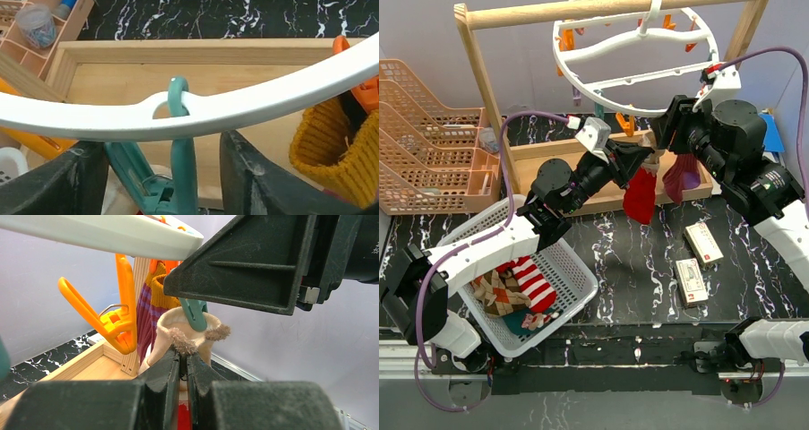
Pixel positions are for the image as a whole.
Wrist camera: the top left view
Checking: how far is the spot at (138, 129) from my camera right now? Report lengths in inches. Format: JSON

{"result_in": 4.5}

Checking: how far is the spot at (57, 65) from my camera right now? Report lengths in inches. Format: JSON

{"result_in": 25.3}

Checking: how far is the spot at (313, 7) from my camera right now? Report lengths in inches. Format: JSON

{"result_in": 25.0}

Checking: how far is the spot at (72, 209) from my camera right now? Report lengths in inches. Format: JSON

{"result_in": 3.9}

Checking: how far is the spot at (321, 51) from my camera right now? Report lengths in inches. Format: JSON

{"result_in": 21.8}

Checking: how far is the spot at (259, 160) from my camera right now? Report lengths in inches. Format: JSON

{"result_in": 4.2}

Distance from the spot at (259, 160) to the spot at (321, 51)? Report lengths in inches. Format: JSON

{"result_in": 19.1}

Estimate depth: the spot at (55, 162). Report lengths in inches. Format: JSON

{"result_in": 4.2}

